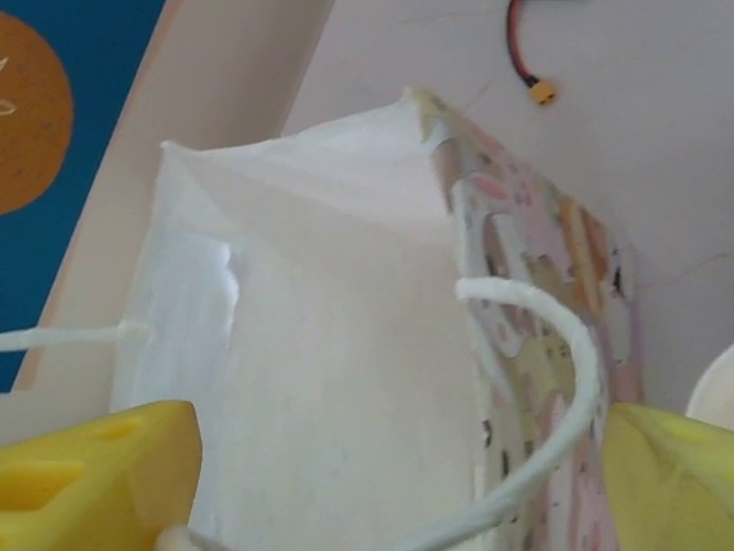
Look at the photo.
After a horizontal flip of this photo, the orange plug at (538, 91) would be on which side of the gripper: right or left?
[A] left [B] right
A
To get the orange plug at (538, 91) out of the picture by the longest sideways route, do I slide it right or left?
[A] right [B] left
B
